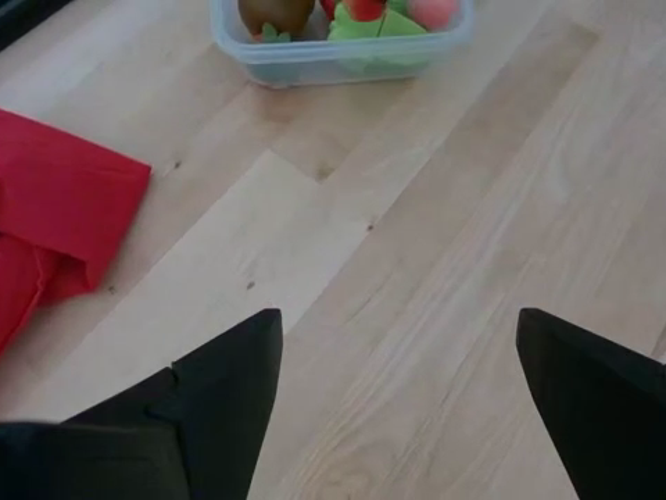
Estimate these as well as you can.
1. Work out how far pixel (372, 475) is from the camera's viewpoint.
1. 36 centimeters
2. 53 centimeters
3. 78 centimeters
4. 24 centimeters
4
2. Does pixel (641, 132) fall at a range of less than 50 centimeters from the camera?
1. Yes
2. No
1
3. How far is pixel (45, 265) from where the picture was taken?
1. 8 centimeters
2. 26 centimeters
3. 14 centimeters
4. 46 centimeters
2
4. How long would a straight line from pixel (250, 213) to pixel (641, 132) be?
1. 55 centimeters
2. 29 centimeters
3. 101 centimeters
2
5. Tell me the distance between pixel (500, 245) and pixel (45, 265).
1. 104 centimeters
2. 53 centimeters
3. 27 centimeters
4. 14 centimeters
3
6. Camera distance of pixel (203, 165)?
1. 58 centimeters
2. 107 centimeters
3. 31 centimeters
3
